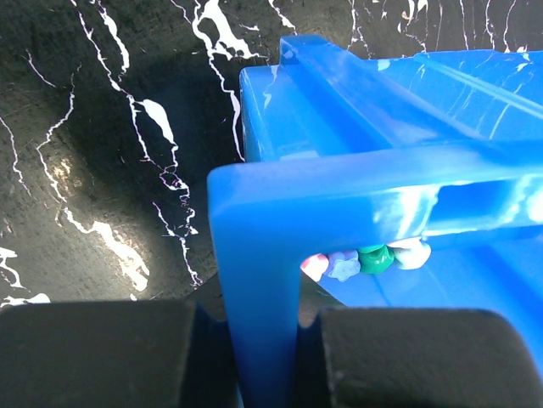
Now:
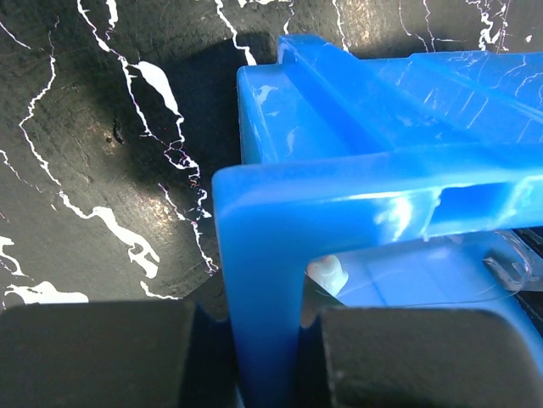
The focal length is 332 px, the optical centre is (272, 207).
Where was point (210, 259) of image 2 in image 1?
[195, 273]
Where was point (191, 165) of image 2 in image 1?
[182, 187]
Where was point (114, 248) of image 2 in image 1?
[109, 261]
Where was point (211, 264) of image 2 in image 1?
[196, 278]
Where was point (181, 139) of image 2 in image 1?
[175, 164]
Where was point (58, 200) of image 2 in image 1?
[62, 215]
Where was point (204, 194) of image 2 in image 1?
[192, 212]
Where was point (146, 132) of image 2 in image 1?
[145, 157]
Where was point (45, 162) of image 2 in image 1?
[55, 181]
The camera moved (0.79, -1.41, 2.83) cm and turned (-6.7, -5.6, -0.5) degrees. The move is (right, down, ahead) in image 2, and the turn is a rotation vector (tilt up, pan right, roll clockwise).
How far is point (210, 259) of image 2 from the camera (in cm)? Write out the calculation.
In image 1: (195, 273)
Lens distortion: small
With the camera's turn undone = (195, 273) rotated by (6.7, 5.6, 0.5) degrees = (229, 232)
Parallax in y = 232 − 259 = -27 px
Pixels from centre = 232 − 207 = 25 px
Depth = (focal length × move down − pixels from centre × move ahead) / parallax = (332 × (-1.41) − 25 × 2.83) / (-27) = (-468.12 − 70.75) / (-27) = -538.87 / (-27) = 20.0 cm
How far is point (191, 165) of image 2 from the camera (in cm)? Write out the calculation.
In image 1: (182, 187)
Lens distortion: small
With the camera's turn undone = (182, 187) rotated by (6.7, 5.6, 0.5) degrees = (215, 148)
Parallax in x = 215 − 191 = 24 px
Pixels from centre = 215 − 272 = -57 px
Depth = (focal length × move right − pixels from centre × move ahead) / parallax = (332 × 0.79 − (-57) × 2.83) / 24 = (262.28 − (-161.31)) / 24 = 423.59 / 24 = 17.6 cm
